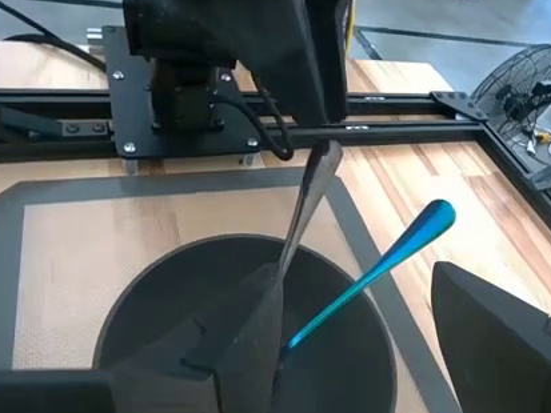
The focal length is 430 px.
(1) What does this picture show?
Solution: A dark round container holds a utensil with a shiny blue handle on a mat with a grey border, with black robot equipment around it on a wooden table.
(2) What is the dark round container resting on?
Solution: It is resting on a mat with a grey border.
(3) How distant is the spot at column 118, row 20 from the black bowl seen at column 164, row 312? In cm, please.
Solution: 244.1 cm
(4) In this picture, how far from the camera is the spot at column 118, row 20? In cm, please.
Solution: 233.4 cm
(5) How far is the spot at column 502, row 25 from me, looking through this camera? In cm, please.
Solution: 341.9 cm
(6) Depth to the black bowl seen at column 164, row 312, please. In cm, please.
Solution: 25.2 cm
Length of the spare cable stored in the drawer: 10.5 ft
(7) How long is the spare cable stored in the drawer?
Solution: The spare cable stored in the drawer is 10.5 ft long.
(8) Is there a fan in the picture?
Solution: Yes, part of a fan can be seen at the upper right.
